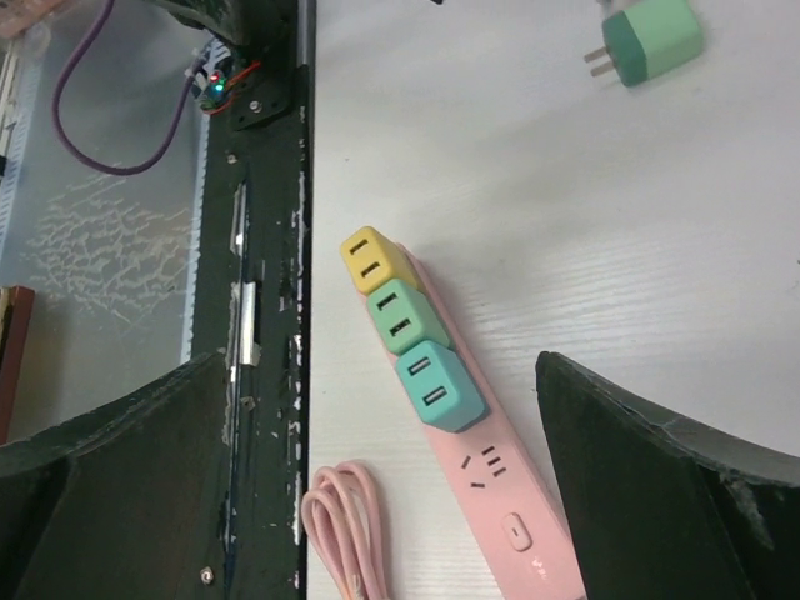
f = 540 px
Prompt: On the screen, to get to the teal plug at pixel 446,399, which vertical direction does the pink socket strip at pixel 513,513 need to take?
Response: up

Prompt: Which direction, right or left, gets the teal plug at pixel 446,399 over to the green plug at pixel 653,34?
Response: right

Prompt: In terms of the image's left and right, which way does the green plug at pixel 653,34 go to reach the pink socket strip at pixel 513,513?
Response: left

